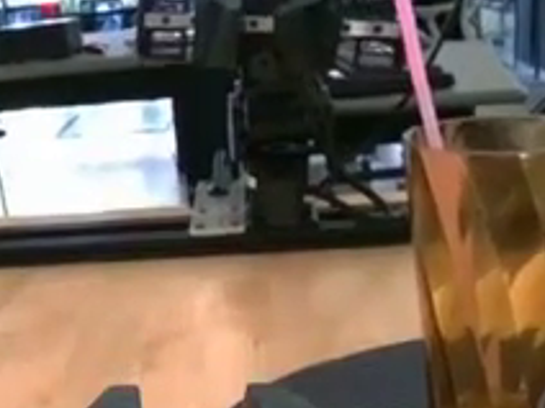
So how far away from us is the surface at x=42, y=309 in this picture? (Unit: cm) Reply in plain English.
The surface at x=42, y=309 lies at roughly 65.8cm from the camera.
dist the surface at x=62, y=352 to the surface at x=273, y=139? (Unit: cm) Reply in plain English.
As the crow flies, the surface at x=62, y=352 to the surface at x=273, y=139 is 28.0cm.
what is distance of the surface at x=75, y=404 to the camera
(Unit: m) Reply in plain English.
Relative to the camera, the surface at x=75, y=404 sits at a depth of 0.503m.
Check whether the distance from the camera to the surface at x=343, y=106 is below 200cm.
yes
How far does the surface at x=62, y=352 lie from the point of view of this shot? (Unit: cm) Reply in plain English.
The surface at x=62, y=352 lies at roughly 57.5cm from the camera.
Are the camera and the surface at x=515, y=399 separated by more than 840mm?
no
